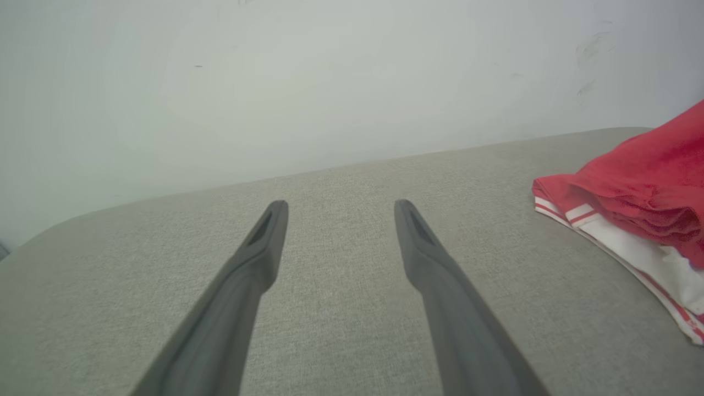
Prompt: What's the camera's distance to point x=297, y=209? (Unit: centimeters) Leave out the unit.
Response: 32.5

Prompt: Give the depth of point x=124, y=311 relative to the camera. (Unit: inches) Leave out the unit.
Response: 8.6

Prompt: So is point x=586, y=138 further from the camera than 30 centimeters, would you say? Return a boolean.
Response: true

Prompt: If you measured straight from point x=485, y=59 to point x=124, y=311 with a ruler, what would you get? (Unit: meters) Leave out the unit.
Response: 0.702

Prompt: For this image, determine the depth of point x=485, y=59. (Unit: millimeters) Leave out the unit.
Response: 562

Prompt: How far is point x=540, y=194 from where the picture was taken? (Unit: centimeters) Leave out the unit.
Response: 28.3

